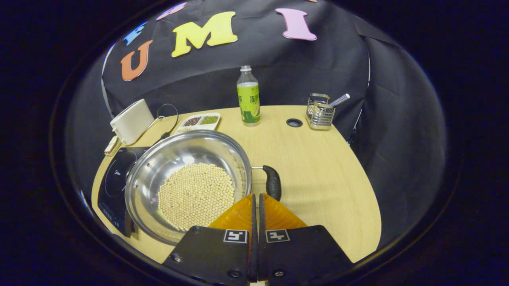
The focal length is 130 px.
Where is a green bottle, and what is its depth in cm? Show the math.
Location: (248, 97)
Endpoints: (237, 95), (259, 93)
Apparent span = sqrt((259 - 237)^2 + (95 - 93)^2) = 22 px
True span: about 6.1 cm
Distance from the camera = focal length * true span / apparent span = 130 * 6.1 / 22 = 36.0 cm
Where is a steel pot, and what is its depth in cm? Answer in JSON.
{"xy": [191, 182], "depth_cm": 22.9}
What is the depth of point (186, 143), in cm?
26.6
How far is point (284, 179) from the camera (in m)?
0.25
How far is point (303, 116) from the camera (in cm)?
44.3
